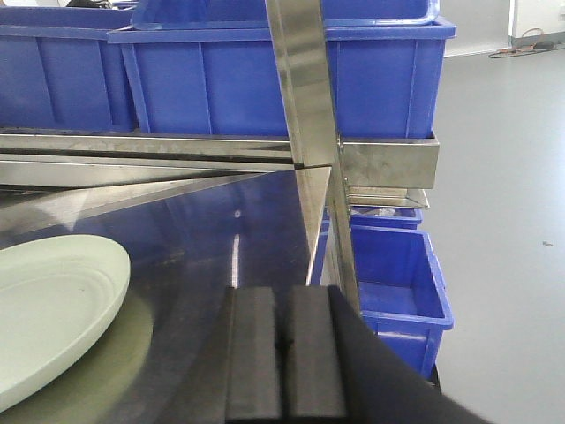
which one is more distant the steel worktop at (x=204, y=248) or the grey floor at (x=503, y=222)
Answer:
the grey floor
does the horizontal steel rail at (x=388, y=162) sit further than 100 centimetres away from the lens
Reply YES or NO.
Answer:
NO
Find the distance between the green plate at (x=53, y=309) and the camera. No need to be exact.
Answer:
37 centimetres
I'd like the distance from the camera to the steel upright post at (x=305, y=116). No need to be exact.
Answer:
56 centimetres
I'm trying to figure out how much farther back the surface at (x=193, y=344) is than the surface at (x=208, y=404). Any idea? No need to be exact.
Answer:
24 centimetres
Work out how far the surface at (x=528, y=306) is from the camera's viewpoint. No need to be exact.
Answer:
137 centimetres
